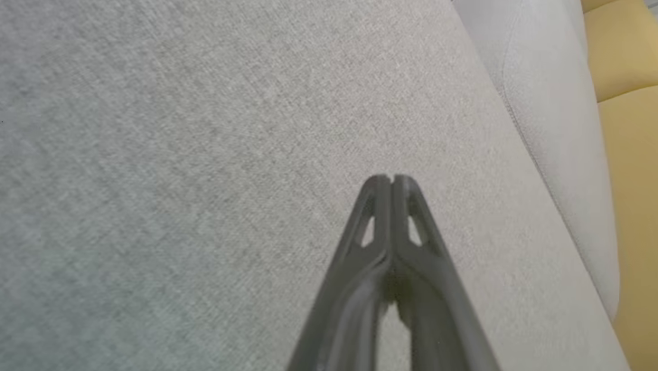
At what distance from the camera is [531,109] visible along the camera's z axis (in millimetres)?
623

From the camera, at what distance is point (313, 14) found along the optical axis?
20.1cm

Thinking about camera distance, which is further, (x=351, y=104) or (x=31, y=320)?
(x=351, y=104)

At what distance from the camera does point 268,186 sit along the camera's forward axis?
16.1 cm

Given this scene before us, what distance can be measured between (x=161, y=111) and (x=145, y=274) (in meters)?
0.05

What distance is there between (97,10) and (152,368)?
102 millimetres

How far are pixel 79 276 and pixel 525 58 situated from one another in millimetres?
731

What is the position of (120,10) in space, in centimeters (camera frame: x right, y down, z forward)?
(-6.3, -5.3, 13.8)

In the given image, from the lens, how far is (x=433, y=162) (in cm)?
24.4

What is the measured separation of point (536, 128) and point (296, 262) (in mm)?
573

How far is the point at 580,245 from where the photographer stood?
2.256 ft

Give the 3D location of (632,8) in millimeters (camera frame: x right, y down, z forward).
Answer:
(1577, -921, 2038)

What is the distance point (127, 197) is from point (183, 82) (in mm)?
41

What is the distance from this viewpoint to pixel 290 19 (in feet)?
0.62

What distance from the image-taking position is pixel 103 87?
130mm

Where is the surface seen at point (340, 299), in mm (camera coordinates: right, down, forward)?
(2, 18, 70)

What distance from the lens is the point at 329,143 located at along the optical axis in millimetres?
187

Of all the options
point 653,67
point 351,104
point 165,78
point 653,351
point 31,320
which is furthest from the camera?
point 653,67

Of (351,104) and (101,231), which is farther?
(351,104)

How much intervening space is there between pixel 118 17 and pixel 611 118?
1627 millimetres

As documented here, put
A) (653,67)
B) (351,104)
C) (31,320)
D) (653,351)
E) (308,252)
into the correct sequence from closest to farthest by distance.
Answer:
(31,320) → (308,252) → (351,104) → (653,351) → (653,67)

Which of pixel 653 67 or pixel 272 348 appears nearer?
pixel 272 348

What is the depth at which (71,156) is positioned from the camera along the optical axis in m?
0.12
